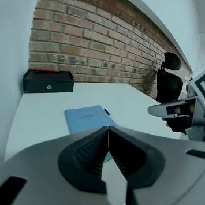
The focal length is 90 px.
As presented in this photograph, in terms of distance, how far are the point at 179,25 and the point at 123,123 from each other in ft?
4.739

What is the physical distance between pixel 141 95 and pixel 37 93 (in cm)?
67.6

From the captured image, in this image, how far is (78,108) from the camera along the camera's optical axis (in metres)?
0.361

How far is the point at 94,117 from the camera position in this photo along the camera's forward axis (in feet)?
1.063

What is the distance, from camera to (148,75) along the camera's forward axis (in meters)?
0.992

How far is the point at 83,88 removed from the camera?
0.539 metres

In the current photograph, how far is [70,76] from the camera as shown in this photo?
1.498ft

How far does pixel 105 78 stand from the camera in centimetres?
69.4

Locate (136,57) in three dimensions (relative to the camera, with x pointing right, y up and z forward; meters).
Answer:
(0.326, 0.427, 0.730)

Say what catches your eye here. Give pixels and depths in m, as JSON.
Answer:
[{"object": "notebook", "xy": [88, 117], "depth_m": 0.316}]

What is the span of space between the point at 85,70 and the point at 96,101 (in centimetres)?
27.0

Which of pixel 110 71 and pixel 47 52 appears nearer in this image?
pixel 47 52

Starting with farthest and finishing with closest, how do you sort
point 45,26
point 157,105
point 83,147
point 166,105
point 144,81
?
point 144,81 → point 45,26 → point 157,105 → point 166,105 → point 83,147

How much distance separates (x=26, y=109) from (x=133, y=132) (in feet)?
1.172

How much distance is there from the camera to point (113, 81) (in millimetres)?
755

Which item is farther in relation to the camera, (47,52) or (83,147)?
(47,52)

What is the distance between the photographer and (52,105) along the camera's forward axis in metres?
0.333

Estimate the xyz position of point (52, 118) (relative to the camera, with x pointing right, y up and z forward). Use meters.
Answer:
(-0.168, -0.060, 0.282)
